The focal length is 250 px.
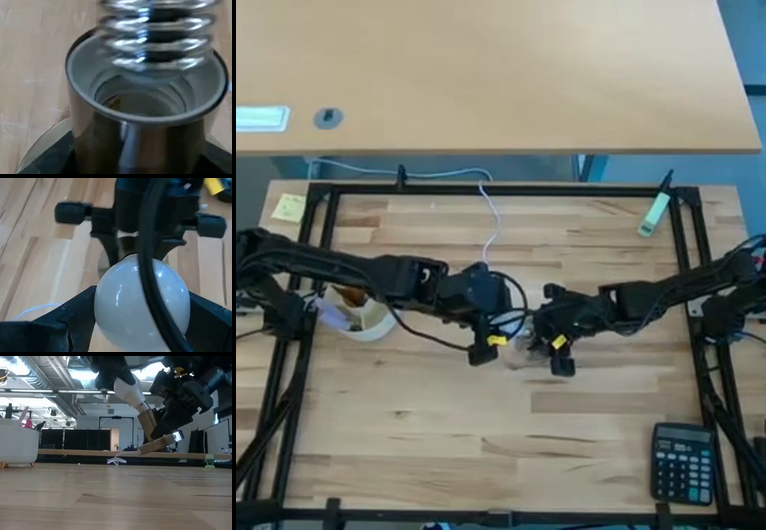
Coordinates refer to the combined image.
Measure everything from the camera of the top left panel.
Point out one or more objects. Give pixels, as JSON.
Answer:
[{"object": "socket", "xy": [145, 112]}]

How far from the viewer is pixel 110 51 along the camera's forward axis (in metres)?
0.060

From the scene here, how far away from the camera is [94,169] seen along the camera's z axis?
2.49 inches

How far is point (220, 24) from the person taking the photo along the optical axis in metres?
0.227

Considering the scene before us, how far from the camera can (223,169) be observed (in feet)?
0.220

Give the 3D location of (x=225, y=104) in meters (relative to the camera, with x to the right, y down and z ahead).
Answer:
(0.083, 0.014, 0.194)

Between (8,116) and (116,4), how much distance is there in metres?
0.161

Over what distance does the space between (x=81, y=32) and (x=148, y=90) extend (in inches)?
6.61

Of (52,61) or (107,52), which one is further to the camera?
(52,61)

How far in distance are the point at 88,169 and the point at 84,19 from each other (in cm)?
18.1

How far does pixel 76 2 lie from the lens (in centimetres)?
23.6

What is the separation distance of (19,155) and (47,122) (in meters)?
0.030

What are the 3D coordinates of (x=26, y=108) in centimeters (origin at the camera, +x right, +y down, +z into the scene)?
(-6.8, 1.6, 19.0)

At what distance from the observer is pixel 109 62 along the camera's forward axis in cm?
6.1

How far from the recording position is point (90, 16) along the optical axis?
229 millimetres

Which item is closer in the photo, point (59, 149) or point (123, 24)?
point (123, 24)

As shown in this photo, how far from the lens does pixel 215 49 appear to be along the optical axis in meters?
0.215

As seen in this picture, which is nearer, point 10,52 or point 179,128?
point 179,128
